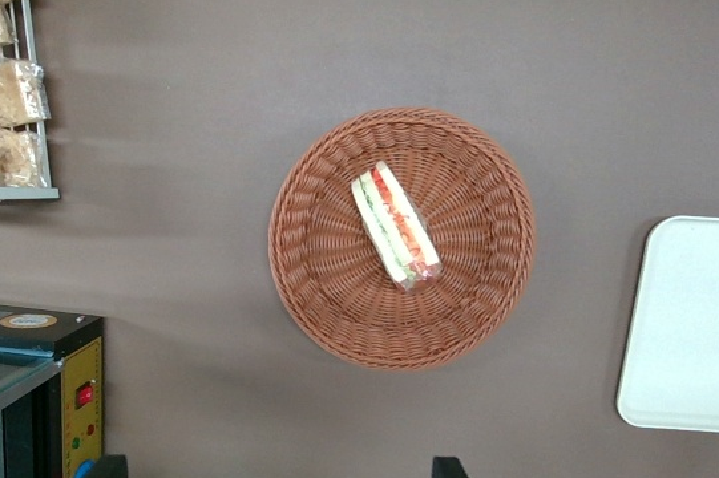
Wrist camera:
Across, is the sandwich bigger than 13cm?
no

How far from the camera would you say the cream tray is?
62.4cm

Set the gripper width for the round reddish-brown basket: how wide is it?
29.1cm

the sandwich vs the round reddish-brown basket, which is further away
the round reddish-brown basket

